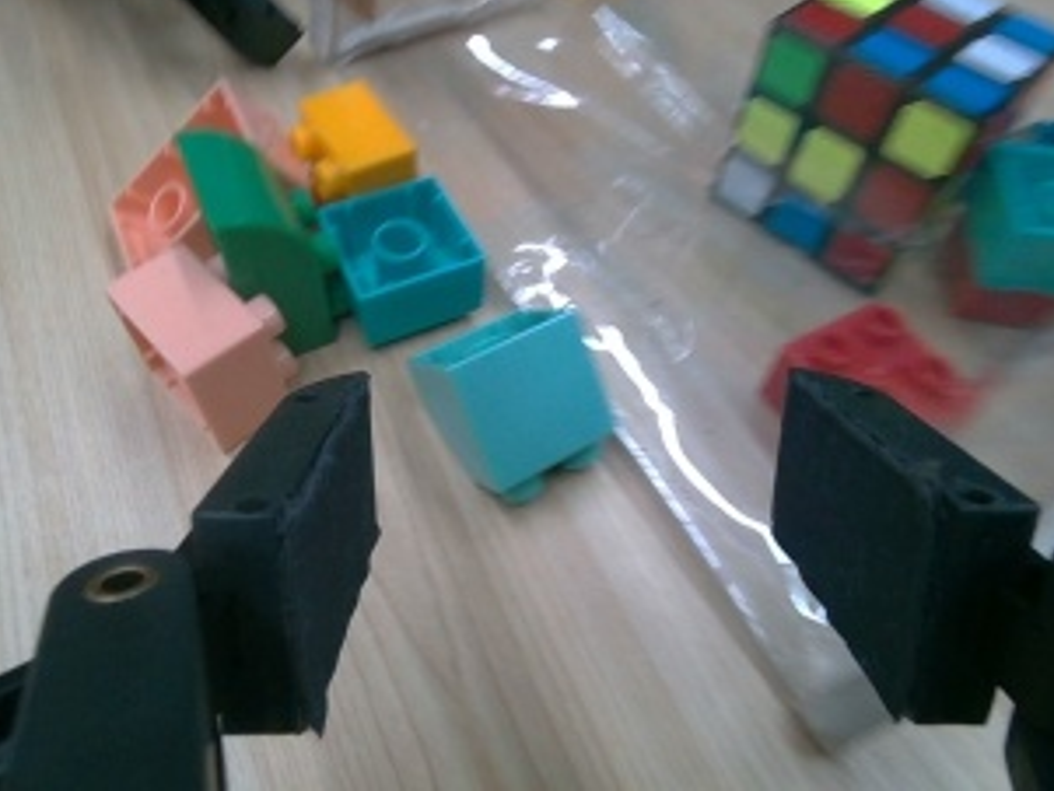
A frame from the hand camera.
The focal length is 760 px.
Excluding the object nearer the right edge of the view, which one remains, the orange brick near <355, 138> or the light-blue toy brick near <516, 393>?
The orange brick
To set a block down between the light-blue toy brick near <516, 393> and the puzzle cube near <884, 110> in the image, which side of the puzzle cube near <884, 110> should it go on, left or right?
Left
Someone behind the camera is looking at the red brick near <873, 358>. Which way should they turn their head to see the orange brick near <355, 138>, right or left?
Left
